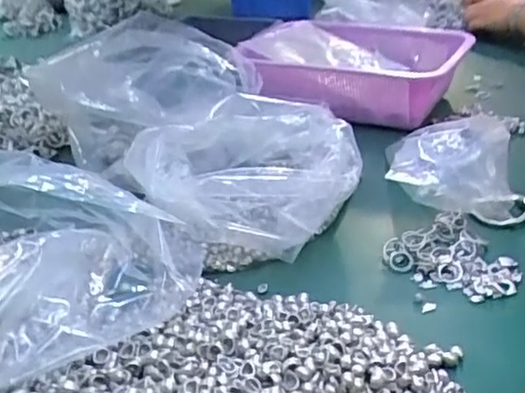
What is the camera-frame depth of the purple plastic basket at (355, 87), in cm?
79.9
